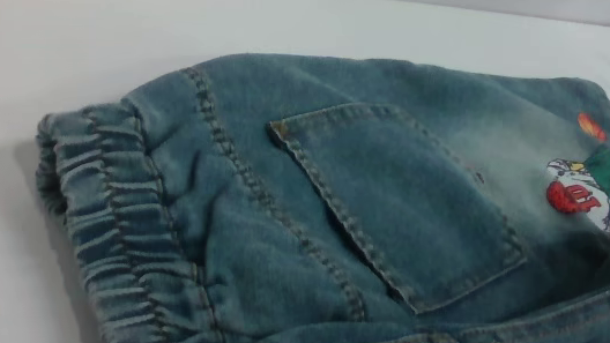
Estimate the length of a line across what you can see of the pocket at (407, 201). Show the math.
Real size ≈ 14.5 cm
Edge pixels: (339, 106), (472, 290)
Size in the image = √((472 − 339)² + (290 − 106)²) = 227 px
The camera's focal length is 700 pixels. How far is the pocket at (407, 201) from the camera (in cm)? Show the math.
Distance = focal length × real size / size in the image = 700 × 14.5 / 227 = 44.7 cm
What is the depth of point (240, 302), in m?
0.327
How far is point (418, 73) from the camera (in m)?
0.529
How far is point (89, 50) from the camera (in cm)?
42.0
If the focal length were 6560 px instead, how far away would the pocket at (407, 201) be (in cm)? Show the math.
Distance = focal length × real size / size in the image = 6560 × 14.5 / 227 = 419.0 cm
